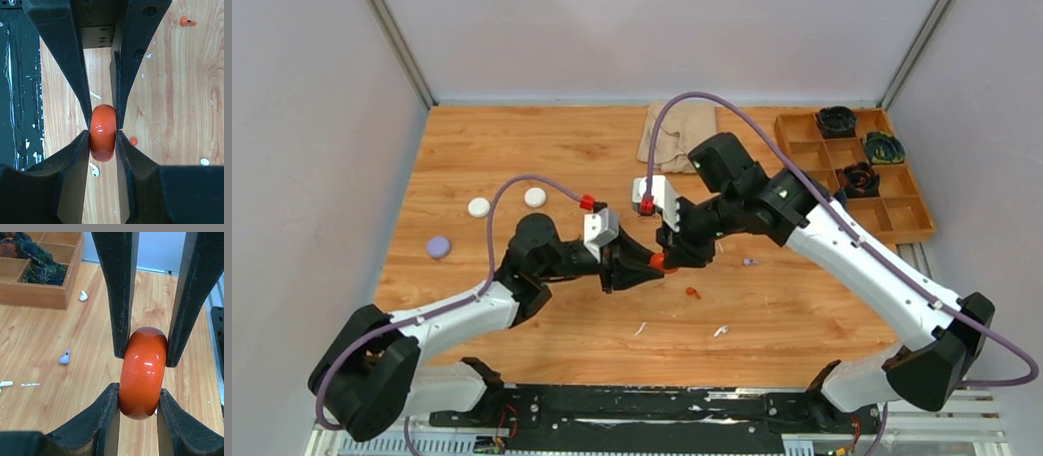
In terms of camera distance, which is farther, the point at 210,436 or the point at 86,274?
the point at 86,274

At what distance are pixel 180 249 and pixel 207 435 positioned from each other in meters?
0.694

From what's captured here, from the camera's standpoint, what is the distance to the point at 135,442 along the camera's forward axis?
13.02 inches

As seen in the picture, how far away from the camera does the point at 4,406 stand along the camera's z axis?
36.4 centimetres

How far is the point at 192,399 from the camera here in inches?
14.99

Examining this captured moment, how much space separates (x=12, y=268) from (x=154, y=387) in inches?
20.64

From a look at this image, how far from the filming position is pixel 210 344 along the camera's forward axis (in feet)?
1.543

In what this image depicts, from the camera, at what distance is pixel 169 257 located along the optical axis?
0.708m

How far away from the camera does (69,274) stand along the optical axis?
523mm

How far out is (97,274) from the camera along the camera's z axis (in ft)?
2.043

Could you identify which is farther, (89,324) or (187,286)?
(89,324)

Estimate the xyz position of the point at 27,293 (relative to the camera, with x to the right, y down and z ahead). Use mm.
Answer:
(-157, -93, 499)

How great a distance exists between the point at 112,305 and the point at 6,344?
385 millimetres

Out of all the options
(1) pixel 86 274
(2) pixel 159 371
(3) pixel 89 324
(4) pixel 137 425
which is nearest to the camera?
(2) pixel 159 371

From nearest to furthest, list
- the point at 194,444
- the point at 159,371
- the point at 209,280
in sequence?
1. the point at 194,444
2. the point at 209,280
3. the point at 159,371

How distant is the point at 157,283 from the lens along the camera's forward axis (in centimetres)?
61.0

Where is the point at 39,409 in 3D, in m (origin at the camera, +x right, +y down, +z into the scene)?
(-0.101, 0.091, 0.363)

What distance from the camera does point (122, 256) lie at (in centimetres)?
9.3

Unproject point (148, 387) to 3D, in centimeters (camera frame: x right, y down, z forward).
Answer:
(1.6, 1.9, 11.2)

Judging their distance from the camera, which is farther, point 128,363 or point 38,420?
point 38,420

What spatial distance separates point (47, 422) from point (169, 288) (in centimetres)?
41.1

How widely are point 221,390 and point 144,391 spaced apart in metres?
0.333

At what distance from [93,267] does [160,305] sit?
0.204 m
